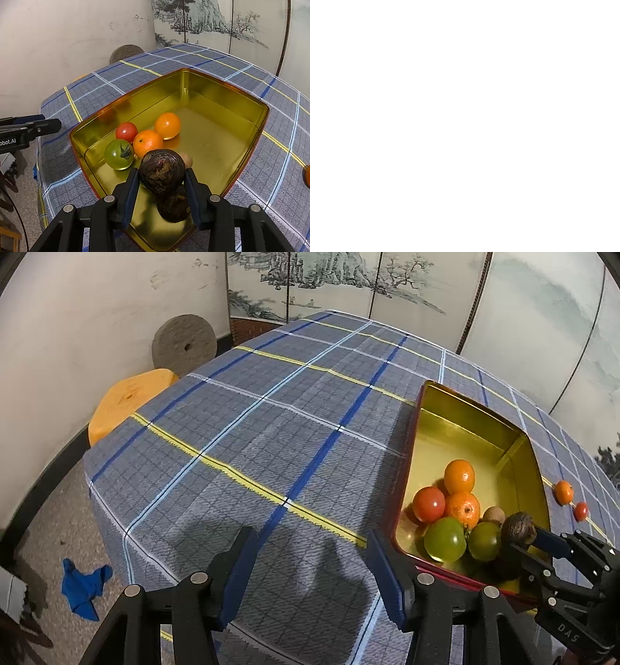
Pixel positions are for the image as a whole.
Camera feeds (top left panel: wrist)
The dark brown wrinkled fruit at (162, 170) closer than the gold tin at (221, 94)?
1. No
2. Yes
2.
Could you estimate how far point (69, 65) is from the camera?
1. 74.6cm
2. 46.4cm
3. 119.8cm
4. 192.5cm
3.
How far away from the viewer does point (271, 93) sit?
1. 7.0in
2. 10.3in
2.
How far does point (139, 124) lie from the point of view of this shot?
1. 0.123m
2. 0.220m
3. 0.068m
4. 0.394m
2.
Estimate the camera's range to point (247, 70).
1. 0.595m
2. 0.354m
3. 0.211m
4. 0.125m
2.
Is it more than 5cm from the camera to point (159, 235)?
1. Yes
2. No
1.
